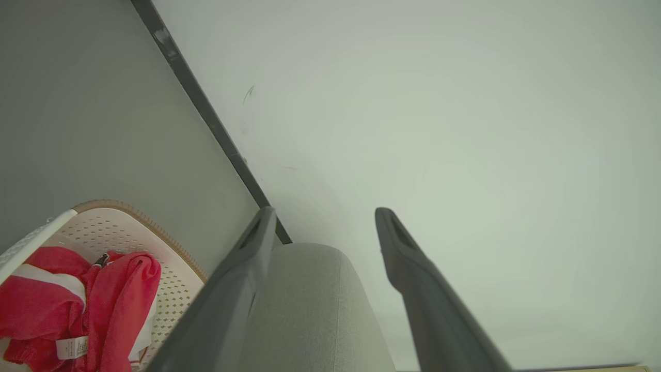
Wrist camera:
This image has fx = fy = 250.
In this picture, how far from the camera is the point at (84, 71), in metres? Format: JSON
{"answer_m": 0.468}
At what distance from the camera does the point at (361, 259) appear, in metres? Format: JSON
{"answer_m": 1.164}
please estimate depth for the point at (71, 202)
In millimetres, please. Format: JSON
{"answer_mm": 418}
